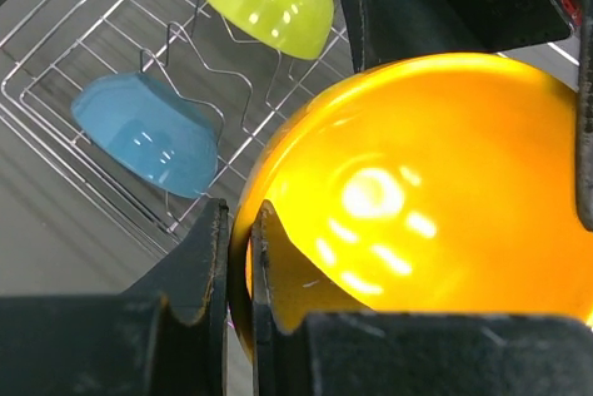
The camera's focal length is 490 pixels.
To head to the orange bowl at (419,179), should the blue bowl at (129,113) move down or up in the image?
down
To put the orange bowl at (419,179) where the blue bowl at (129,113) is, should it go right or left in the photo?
left
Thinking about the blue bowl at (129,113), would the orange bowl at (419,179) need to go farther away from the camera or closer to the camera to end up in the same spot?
farther
